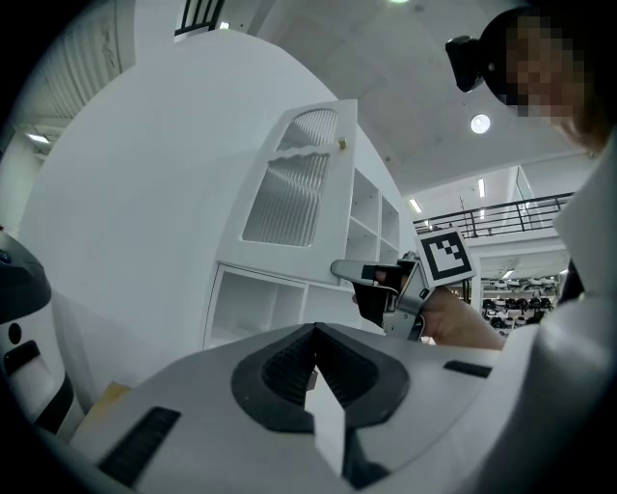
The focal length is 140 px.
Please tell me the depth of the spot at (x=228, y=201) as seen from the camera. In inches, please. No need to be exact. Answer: The spot at (x=228, y=201) sits about 22 inches away.
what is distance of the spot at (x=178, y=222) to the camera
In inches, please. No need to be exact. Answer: 17 inches or so.
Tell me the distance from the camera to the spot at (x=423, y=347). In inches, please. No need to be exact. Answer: The depth is 2 inches.
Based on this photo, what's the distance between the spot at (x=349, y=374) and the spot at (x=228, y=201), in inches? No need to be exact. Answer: About 26 inches.
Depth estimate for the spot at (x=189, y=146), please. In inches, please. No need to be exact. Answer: Maybe 18 inches.
